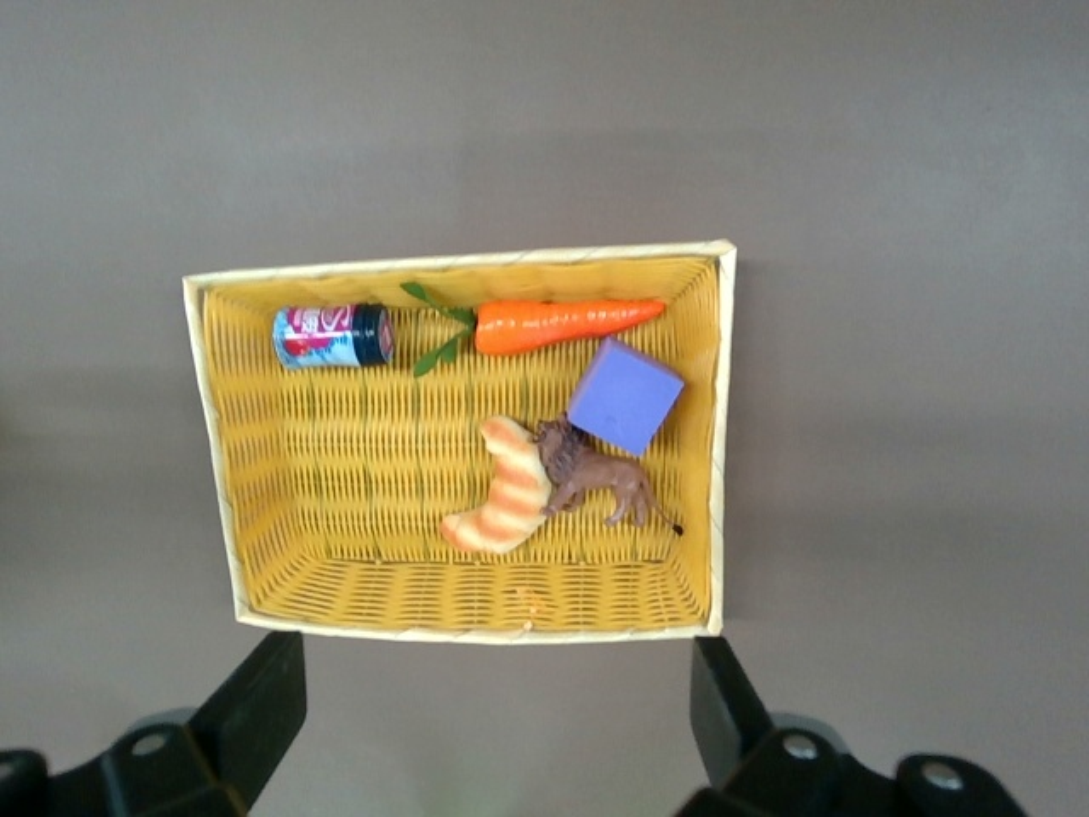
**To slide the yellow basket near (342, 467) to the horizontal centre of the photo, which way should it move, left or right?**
Right

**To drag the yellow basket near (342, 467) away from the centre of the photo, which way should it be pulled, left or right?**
Left

